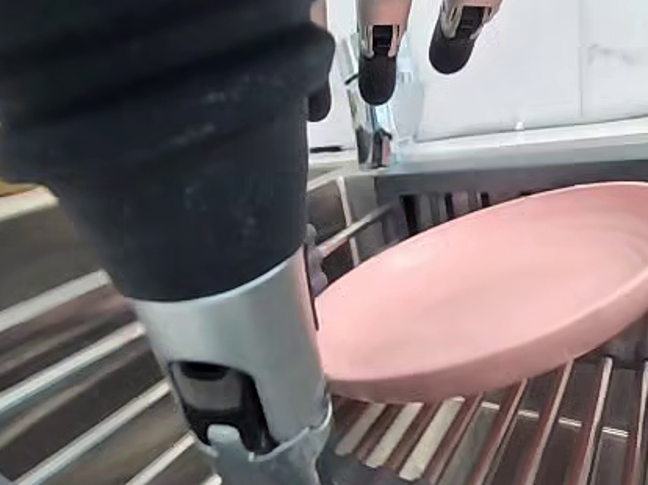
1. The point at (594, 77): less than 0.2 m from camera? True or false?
false
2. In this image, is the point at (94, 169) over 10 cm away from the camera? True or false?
false
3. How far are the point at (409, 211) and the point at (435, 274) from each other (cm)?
Looks like 12.0 cm.
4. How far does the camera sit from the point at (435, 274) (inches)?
The depth is 11.4 in.
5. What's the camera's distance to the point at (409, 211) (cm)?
That's 40.1 cm.
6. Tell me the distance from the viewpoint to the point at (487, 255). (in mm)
284 mm from the camera.
